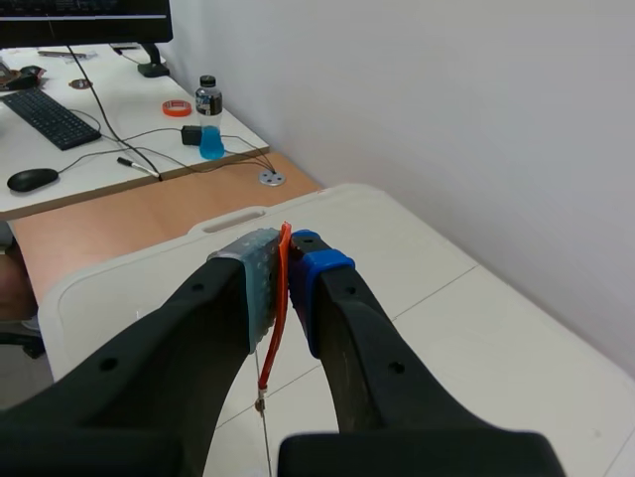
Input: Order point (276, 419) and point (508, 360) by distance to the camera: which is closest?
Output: Point (276, 419)
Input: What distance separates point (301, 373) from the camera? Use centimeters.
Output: 43.4 centimeters
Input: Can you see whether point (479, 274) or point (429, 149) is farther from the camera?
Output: Point (429, 149)
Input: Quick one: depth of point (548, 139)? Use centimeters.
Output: 57.4 centimeters
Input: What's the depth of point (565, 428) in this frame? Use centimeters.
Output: 42.4 centimeters
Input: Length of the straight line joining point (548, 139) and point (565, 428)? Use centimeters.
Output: 39.3 centimeters
